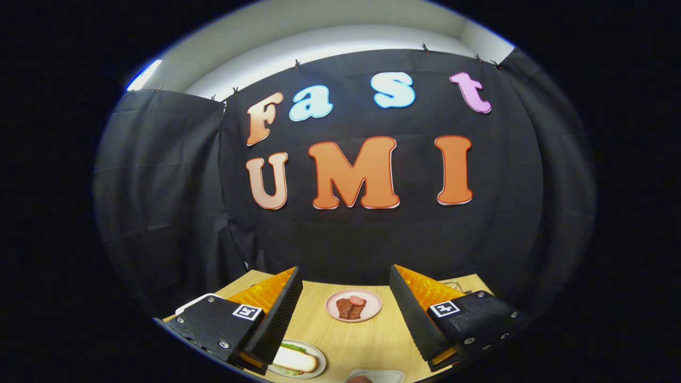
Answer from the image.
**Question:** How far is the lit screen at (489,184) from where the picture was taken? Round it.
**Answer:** No lit screen in view, so I can't say.

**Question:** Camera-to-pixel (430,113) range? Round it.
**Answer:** 60 cm.

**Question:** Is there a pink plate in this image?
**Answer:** yes

